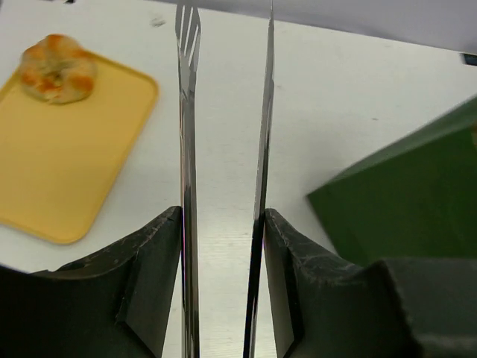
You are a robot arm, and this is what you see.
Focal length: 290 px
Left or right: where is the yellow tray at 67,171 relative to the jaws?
It's left for the yellow tray at 67,171.
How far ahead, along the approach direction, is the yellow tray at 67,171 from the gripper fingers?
Something like 209 millimeters.
